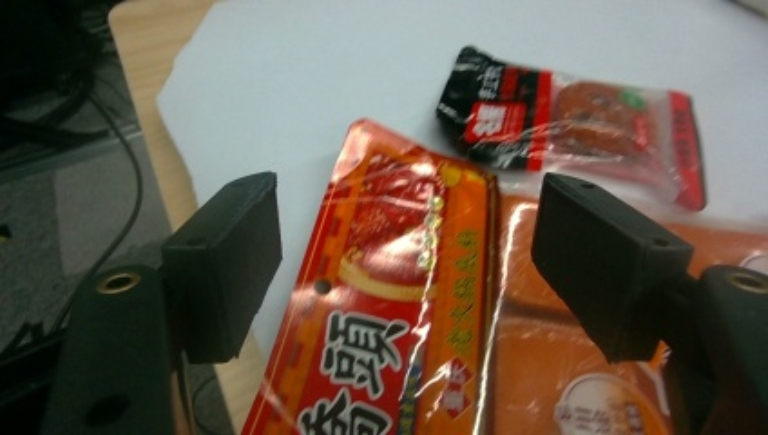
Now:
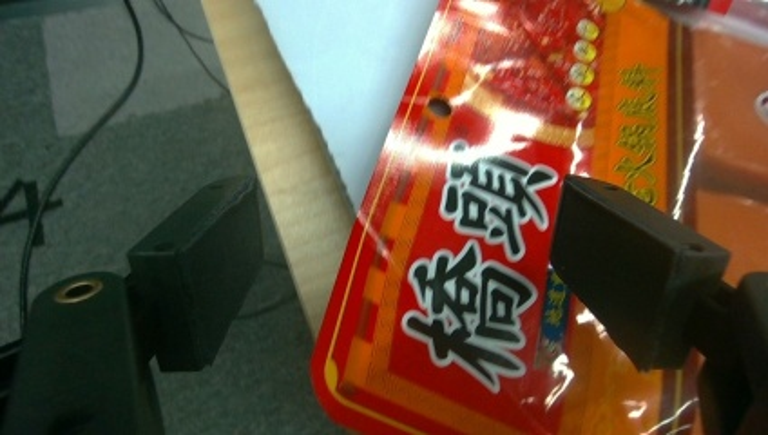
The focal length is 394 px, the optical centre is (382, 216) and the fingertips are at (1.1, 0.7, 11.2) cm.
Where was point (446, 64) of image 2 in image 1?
[326, 253]
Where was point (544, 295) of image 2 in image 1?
[397, 423]
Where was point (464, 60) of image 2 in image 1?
[340, 247]
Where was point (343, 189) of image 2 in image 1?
[259, 354]
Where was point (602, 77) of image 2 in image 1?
[444, 240]
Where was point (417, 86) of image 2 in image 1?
[305, 274]
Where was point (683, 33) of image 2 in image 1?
[496, 199]
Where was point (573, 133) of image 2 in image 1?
[422, 289]
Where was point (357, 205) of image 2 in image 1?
[264, 371]
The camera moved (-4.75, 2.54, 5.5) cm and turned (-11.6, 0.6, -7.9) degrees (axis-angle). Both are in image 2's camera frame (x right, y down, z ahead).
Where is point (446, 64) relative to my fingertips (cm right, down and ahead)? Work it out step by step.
In image 1: (326, 253)
Lens distortion: small
With the camera's turn undone = (326, 253) rotated by (11.6, -0.6, 7.9) degrees = (323, 165)
Shift in x = 323 − 446 = -123 px
Pixels from centre = 323 − 382 = -59 px
Depth = (focal length × move right − pixels from centre × move ahead) ÷ shift = (394 × (-4.75) − (-59) × 5.5) ÷ (-123) = (-1871.5 − (-324.5)) ÷ (-123) = -1547 ÷ (-123) = 12.6 cm
Right of the camera = (x − centre x) × depth ÷ focal length = (446 − 382) × 12.6 ÷ 394 = 2.0 cm
Down from the camera = (y − centre y) × depth ÷ focal length = (64 − 216) × 12.6 ÷ 394 = -4.9 cm
From the fingertips = (right, down, depth) − fingertips = (2.0, -4.9, 12.6) − (1.1, 0.7, 11.2) = (0.9, -5.6, 1.4) cm
Would closing now pinch that exact spot? no
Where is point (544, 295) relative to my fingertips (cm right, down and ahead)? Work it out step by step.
In image 1: (397, 423)
Lens distortion: small
With the camera's turn undone = (397, 423) rotated by (11.6, -0.6, 7.9) degrees = (371, 330)
Shift in x = 371 − 544 = -173 px
Pixels from centre = 371 − 382 = -11 px
Depth = (focal length × move right − pixels from centre × move ahead) ÷ shift = (394 × (-4.75) − (-11) × 5.5) ÷ (-173) = (-1871.5 − (-60.5)) ÷ (-173) = -1811 ÷ (-173) = 10.5 cm
Right of the camera = (x − centre x) × depth ÷ focal length = (544 − 382) × 10.5 ÷ 394 = 4.3 cm
Down from the camera = (y − centre y) × depth ÷ focal length = (295 − 216) × 10.5 ÷ 394 = 2.1 cm
From the fingertips = (right, down, depth) − fingertips = (4.3, 2.1, 10.5) − (1.1, 0.7, 11.2) = (3.2, 1.4, -0.7) cm
Would closing now pinch that exact spot? maybe
